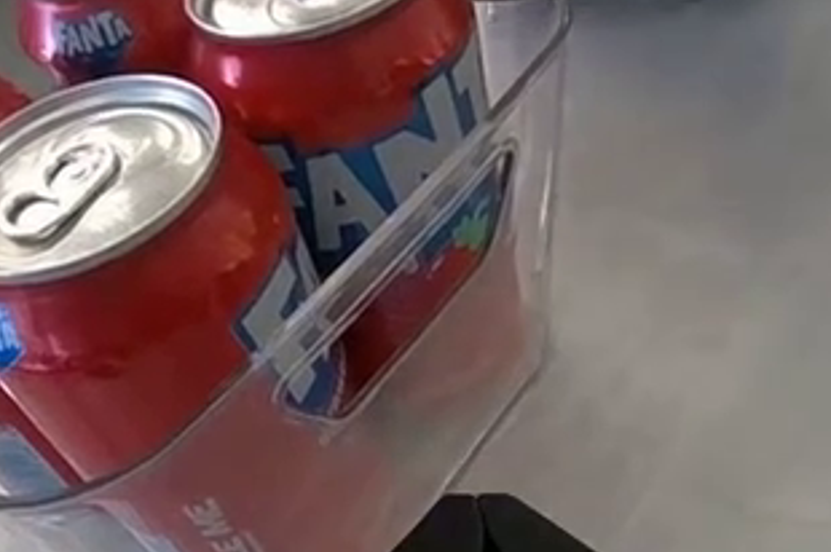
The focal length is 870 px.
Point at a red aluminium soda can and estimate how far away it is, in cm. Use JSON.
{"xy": [119, 247], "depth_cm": 13.5}
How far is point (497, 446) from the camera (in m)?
0.247
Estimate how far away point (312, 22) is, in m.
0.169
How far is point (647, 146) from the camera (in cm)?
31.4
